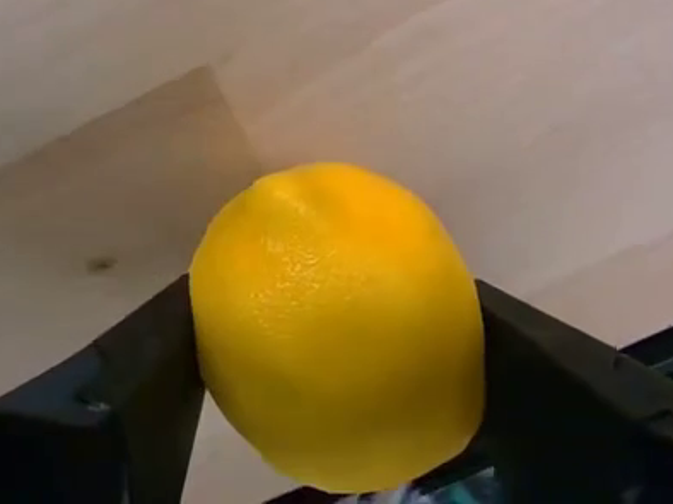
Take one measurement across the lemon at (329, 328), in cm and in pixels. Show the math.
Actual span ≈ 4.3 cm
Edge pixels: (199, 346), (478, 309)
Apparent span = √((478 - 199)² + (346 - 309)²) = 281 px
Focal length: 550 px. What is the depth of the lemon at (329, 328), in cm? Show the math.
Distance from the camera = focal length · actual span / apparent span = 550 · 4.3 / 281 = 8.4 cm
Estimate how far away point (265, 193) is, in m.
0.086
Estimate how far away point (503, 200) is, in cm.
12.6
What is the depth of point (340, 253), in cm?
7.8
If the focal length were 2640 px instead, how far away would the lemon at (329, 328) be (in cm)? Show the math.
Distance from the camera = focal length · actual span / apparent span = 2640 · 4.3 / 281 = 40.4 cm
